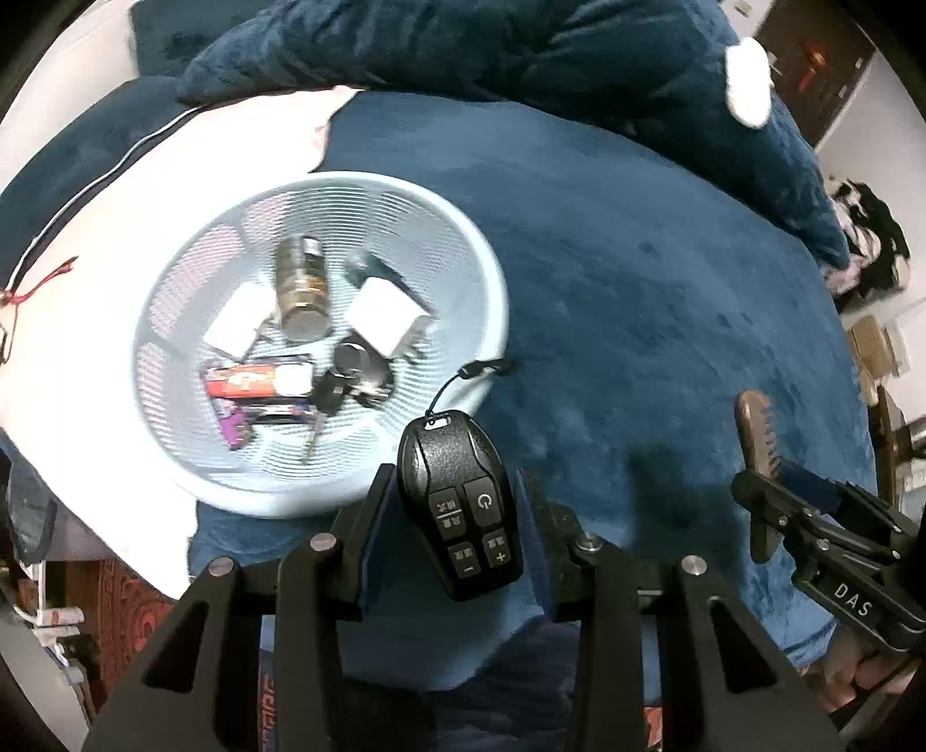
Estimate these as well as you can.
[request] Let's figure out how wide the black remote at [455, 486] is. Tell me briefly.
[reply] The width across the black remote at [455, 486] works out to 1.3 inches.
